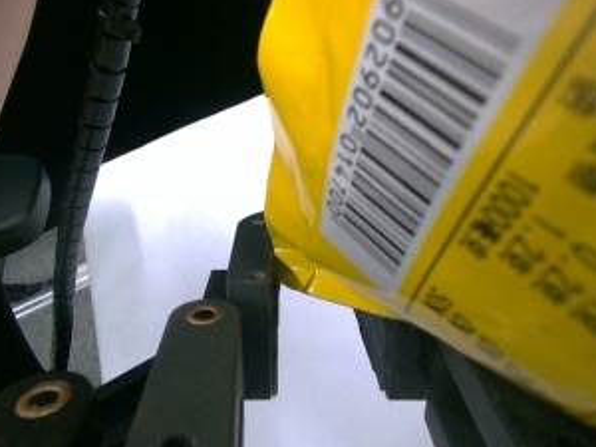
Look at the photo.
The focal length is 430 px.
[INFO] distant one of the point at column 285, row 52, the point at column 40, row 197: The point at column 40, row 197.
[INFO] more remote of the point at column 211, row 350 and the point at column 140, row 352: The point at column 140, row 352.
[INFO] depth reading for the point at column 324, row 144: 7.4 centimeters.
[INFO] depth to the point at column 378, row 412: 19.8 centimeters.
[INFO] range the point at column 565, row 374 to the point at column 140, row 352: 22.6 centimeters.
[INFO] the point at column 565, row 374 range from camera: 6.2 centimeters.
